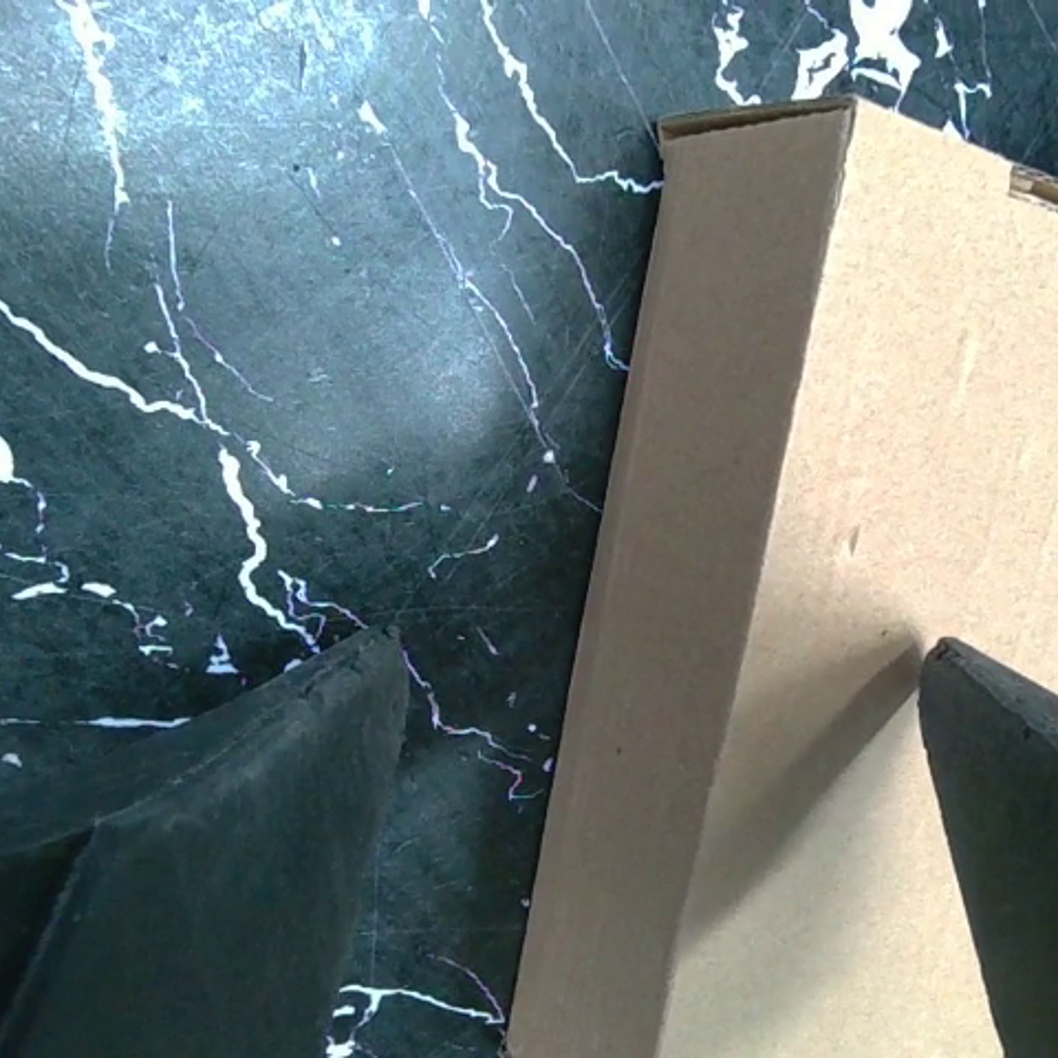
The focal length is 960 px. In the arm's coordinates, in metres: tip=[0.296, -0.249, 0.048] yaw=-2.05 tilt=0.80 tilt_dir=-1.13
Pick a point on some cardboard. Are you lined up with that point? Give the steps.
Cardboard: at (922, 340)
Where the gripper would land if it went straight down: (659, 651)
Gap right in the image ≈ 0.029 m
Gap up in the image ≈ 0.048 m
Image right, in the arm's axes = (cos(yaw), sin(yaw)) = (cos(-2.05), sin(-2.05)) = (-0.461, -0.887)
Image up, in the arm's axes = (-sin(yaw), cos(yaw)) = (0.887, -0.461)
Move = gap right × image right + gap up × image up = 0.029 × (-0.461, -0.887) + 0.048 × (0.887, -0.461) = (0.029, -0.048) m
Goal = tip + move = (0.296, -0.249) + (0.029, -0.048) = (0.325, -0.297) m
Distance to move = √(0.029² + (-0.048)²) = 0.056 m
Lined up (within 0.02 m)? 0.056 ≥ 0.02, so no
